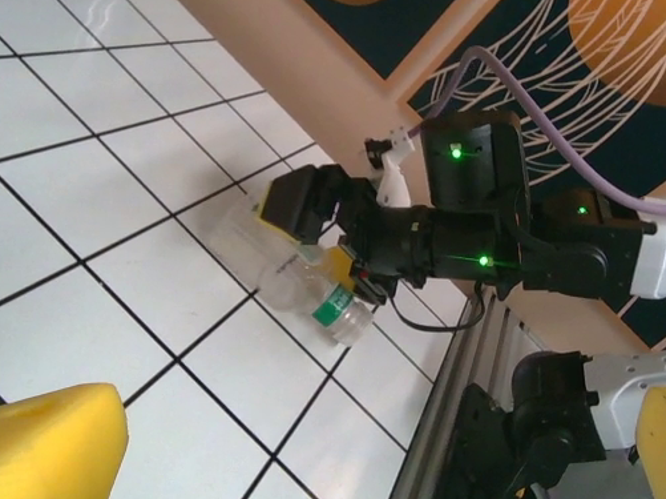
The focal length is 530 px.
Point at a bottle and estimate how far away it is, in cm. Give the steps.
Pixel: (301, 280)
Endpoints: (216, 225), (371, 318)
Size in the image = sqrt((371 - 216)**2 + (318 - 225)**2) = 181 px
Actual size ~ 17.2 cm
Distance = focal length * actual size / size in the image = 530 * 17.2 / 181 = 50.4 cm
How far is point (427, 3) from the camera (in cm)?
67.5
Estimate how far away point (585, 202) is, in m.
0.375
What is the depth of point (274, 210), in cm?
40.9
